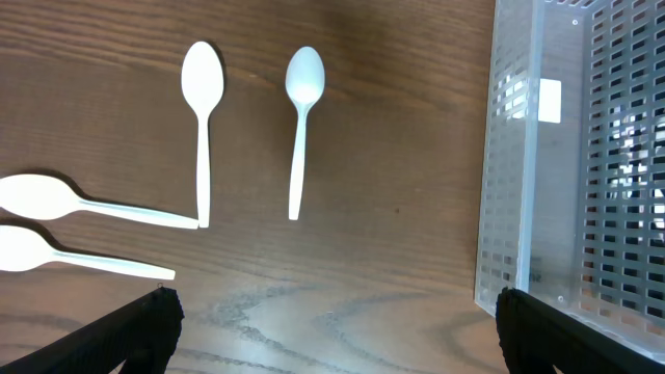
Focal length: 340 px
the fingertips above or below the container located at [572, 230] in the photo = Below
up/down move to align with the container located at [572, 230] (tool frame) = Down by 11.7 centimetres
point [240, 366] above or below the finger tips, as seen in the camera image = Below
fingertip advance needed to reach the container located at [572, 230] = 21.8 centimetres
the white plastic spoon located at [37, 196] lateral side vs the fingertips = Left
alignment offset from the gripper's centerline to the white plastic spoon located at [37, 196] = Left by 26.1 centimetres and down by 6.4 centimetres
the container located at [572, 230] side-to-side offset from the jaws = Right by 24.3 centimetres
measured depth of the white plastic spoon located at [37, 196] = 29.3 centimetres
